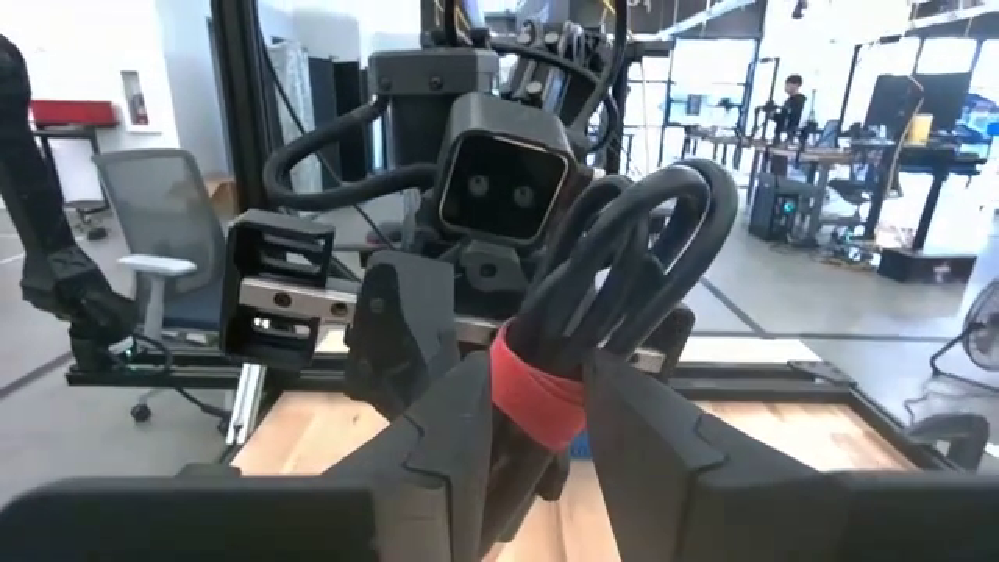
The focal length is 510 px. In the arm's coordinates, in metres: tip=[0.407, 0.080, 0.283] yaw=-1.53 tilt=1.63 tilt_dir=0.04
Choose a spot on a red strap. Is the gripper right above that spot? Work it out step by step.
Red strap: at (543, 401)
Going straight down, the gripper lands at: (542, 403)
Gap right in the picture ≈ 0.000 m
Gap up in the picture ≈ -0.001 m
Picture right, in the arm's axes = (cos(yaw), sin(yaw)) = (cos(-1.53), sin(-1.53)) = (0.041, -0.999)
Picture up, in the arm's axes = (-sin(yaw), cos(yaw)) = (0.999, 0.041)
Move = gap right * picture right + gap up * picture up = 0.000 * (0.041, -0.999) + (-0.001) * (0.999, 0.041) = (-0.001, 0.000) m
Target = tip + move = (0.407, 0.080) + (-0.001, 0.000) = (0.406, 0.080) m
Length of the move = sqrt((-0.001)^2 + 0.000^2) = 0.001 m
Lined up (within 0.02 m)? 0.001 < 0.02, so yes
